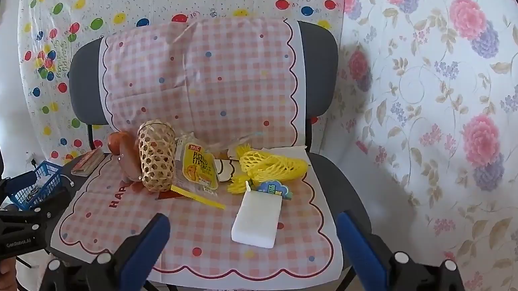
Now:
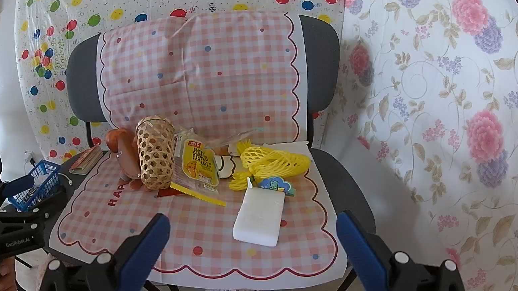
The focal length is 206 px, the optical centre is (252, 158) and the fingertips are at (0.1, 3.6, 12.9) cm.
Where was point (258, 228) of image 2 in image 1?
[256, 230]
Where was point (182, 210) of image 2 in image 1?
[182, 212]
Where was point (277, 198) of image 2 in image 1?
[275, 201]
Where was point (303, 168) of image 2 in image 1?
[301, 172]
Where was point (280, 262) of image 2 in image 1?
[277, 263]
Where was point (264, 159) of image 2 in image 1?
[262, 163]
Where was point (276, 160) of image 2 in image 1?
[274, 164]
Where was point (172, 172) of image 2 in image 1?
[172, 175]
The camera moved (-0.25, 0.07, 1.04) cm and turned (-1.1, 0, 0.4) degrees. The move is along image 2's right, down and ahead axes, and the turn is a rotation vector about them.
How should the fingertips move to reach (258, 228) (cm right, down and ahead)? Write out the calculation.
In image 1: (256, 230)
Lens distortion: small
Corrected for the turn = (256, 230) rotated by (1.1, 0, -0.4) degrees = (256, 226)
Parallax in x = 256 - 258 = -2 px, too small to triangulate
Depth ≈ 30.0 cm
Right of the camera ≈ 1.0 cm
Down from the camera ≈ 10.5 cm
Offset = (right, down, depth) - fingertips = (1.0, 10.5, 30.0) - (0.1, 3.6, 12.9) = (0.9, 6.9, 17.1) cm
Would the fingertips close on that exact spot? no
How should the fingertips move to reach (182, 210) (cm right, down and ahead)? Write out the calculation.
In image 1: (182, 212)
Lens distortion: small
Corrected for the turn = (182, 212) rotated by (1.1, 0, -0.4) degrees = (183, 208)
Parallax in y = 208 - 210 = -2 px, too small to triangulate
Depth ≈ 34.5 cm
Right of the camera ≈ -12.5 cm
Down from the camera ≈ 9.3 cm
Offset = (right, down, depth) - fingertips = (-12.5, 9.3, 34.5) - (0.1, 3.6, 12.9) = (-12.6, 5.7, 21.6) cm
Would the fingertips close on that exact spot? no
